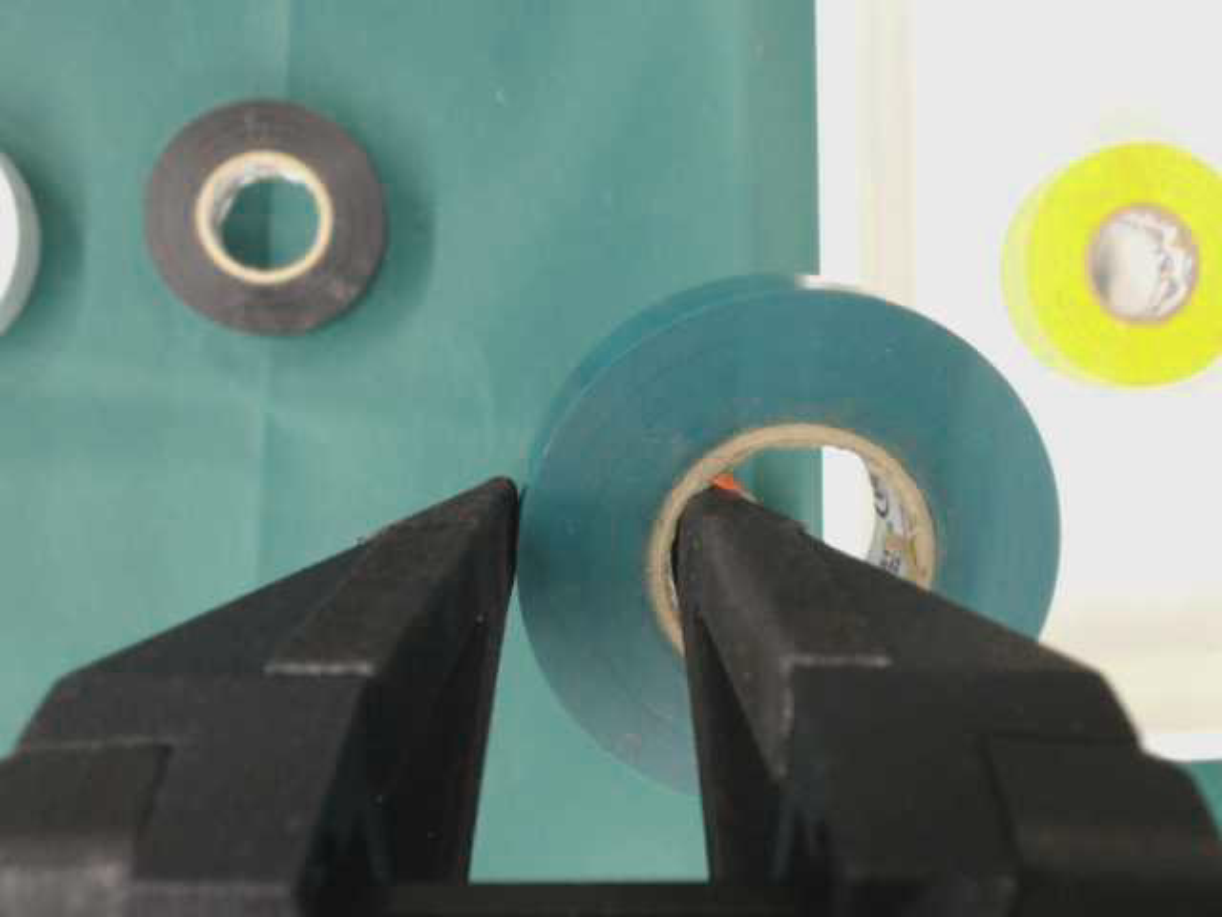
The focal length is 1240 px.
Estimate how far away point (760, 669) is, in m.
0.103
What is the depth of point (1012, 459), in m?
0.149
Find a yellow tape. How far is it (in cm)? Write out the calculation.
Location: (1114, 247)
Endpoints: (1112, 148), (1112, 381)
Apparent size = 381 - 148 = 233 px
True size: about 6.9 cm
Distance = focal length * true size / apparent size = 1240 * 6.9 / 233 = 36.7 cm
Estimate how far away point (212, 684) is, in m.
0.087
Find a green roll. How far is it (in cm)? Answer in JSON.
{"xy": [736, 367], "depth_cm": 14.3}
